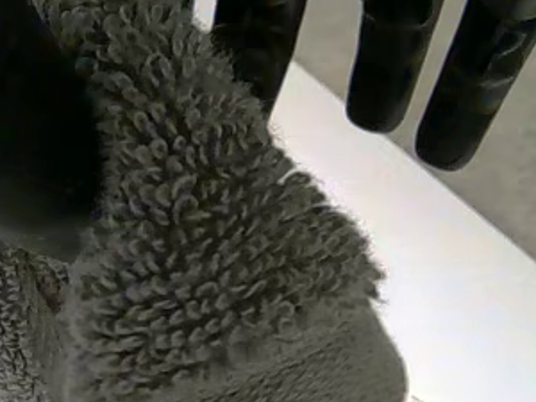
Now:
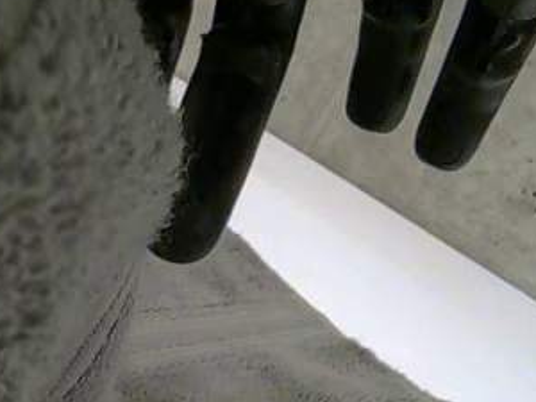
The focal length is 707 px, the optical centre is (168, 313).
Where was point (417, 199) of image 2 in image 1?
[508, 207]
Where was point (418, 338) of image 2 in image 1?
[469, 363]
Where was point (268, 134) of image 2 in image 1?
hidden
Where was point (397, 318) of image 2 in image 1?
[452, 341]
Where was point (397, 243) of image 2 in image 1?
[476, 255]
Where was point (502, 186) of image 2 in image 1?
out of view
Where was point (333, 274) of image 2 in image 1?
[399, 289]
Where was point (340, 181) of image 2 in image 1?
[434, 180]
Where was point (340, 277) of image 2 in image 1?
[405, 293]
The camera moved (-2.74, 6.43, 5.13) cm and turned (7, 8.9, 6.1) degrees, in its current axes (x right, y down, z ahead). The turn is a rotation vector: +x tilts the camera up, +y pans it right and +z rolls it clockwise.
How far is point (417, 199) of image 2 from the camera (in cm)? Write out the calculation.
Same point in image 1: (508, 207)
Lens distortion: small
With the camera's turn undone = (508, 207) rotated by (-7, -8.9, -6.1) degrees = (370, 270)
Disparity in y = 270 − 199 = 71 px
Pixels from centre = 270 − 313 = -43 px
Depth = (focal length × move down − pixels from centre × move ahead) / disparity = (707 × 6.43 − (-43) × 5.13) / 71 = (4546.01 − (-220.59)) / 71 = 4766.6 / 71 = 67.1 cm
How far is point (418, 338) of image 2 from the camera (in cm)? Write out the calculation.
Same point in image 1: (469, 363)
Lens distortion: small
With the camera's turn undone = (469, 363) rotated by (-7, -8.9, -6.1) degrees = (357, 420)
Disparity in y = 420 − 338 = 82 px
Pixels from centre = 420 − 313 = 107 px
Depth = (focal length × move down − pixels from centre × move ahead) / disparity = (707 × 6.43 − 107 × 5.13) / 82 = (4546.01 − 548.91) / 82 = 3997.1 / 82 = 48.7 cm
